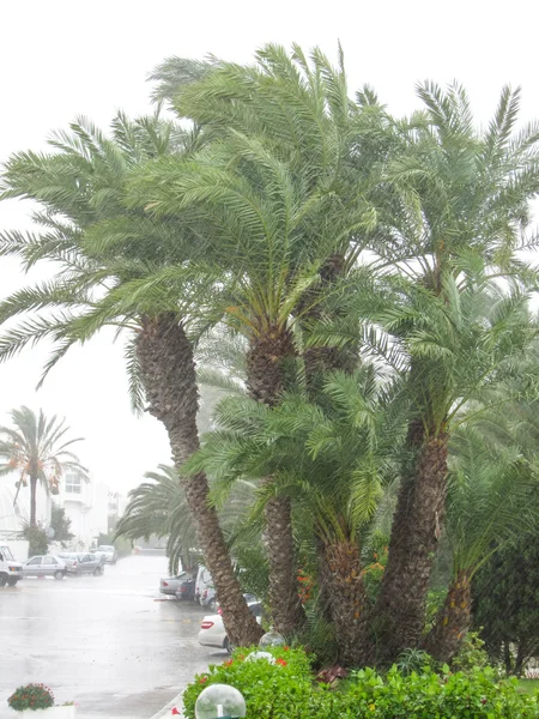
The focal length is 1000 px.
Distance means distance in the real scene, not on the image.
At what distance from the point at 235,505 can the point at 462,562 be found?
22.5 m

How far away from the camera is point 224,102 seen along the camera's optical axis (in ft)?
43.0

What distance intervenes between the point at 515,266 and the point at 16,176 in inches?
274

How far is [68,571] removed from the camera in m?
56.4

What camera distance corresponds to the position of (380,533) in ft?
55.2

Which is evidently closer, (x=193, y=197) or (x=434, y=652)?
(x=193, y=197)

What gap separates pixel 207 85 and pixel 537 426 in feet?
33.4

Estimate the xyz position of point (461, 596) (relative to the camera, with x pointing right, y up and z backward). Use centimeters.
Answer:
(249, -307, -1298)

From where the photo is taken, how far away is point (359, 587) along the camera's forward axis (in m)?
12.9

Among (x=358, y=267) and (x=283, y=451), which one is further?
(x=358, y=267)

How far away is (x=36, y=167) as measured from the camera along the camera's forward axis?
12891 mm

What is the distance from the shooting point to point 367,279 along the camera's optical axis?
12.7 m

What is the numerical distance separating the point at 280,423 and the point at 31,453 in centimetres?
4669

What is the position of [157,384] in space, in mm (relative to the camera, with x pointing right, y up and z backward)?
(-1602, -351, -14320)

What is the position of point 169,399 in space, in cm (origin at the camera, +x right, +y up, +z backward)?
(-143, -58, -1435)

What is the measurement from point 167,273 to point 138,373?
5.85m

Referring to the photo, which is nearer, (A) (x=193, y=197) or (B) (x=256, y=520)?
(A) (x=193, y=197)

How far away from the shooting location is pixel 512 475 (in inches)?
496

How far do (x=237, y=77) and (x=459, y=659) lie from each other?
846 centimetres

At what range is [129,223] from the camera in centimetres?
1247

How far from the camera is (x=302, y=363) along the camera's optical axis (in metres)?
13.7
